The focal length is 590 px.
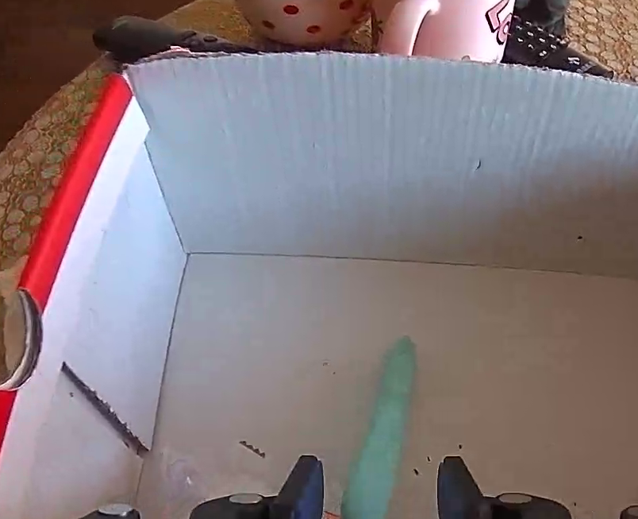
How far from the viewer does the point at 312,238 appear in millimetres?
263

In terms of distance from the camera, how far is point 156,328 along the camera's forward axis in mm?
241

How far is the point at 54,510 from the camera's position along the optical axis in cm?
15.2

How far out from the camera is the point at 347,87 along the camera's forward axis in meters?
0.199

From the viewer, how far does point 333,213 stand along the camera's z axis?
0.249 m

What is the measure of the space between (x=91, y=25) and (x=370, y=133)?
4.788 ft

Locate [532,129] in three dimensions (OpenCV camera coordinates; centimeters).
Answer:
(7.5, -4.8, 20.1)

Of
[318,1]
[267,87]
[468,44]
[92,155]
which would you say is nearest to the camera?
[92,155]

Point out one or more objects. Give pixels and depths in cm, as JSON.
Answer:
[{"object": "red-edged cardboard box", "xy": [466, 156], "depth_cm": 21.6}]

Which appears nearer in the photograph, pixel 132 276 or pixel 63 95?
pixel 132 276

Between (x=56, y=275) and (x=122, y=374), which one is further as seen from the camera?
(x=122, y=374)

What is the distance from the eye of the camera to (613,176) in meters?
0.210

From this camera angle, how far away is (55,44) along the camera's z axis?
1.375m

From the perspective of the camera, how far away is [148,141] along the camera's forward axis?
0.225 metres

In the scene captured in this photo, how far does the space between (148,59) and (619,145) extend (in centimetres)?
17.2

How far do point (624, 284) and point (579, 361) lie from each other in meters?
0.051

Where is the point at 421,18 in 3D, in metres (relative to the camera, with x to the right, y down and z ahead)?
(0.047, -0.117, 0.269)

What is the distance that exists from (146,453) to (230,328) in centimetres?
6.6
